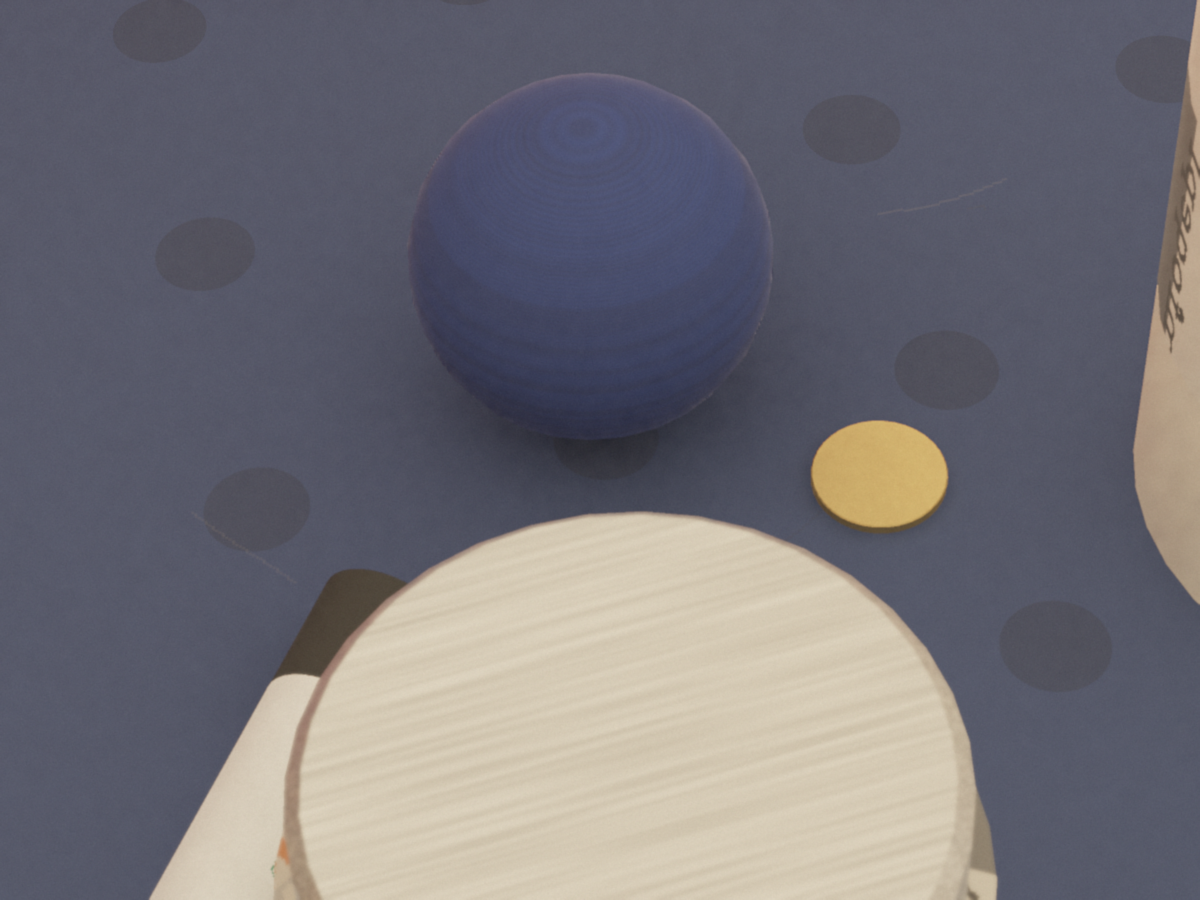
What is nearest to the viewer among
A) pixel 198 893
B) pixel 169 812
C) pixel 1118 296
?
pixel 198 893

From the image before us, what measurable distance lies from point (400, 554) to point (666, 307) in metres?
0.061

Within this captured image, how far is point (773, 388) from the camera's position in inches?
20.11

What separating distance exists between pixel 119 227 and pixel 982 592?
162 millimetres

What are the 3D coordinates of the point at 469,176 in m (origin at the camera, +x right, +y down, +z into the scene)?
(-0.020, -0.041, 0.473)

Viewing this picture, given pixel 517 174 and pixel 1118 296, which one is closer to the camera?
pixel 517 174

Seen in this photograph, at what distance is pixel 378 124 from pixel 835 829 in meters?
0.246

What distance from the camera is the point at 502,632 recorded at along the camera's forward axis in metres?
0.353

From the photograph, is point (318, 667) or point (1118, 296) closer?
point (318, 667)

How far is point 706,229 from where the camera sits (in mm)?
470

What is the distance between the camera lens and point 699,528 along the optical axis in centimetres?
36.1

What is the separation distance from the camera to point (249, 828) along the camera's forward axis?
0.437m

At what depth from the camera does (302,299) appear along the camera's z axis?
527mm

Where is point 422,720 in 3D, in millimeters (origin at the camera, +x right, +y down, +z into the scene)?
(-19, 30, 346)

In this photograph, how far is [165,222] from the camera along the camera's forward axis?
540 mm

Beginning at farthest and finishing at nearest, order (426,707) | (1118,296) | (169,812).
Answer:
(1118,296) > (169,812) > (426,707)

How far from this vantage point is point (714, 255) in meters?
0.470

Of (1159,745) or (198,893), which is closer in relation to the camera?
(198,893)

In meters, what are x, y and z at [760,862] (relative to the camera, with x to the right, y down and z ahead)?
(0.017, 0.043, 0.333)

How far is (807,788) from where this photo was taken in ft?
1.111

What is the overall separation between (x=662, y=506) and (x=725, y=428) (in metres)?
0.019

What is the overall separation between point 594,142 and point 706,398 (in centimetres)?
4.8

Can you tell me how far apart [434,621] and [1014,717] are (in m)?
0.141
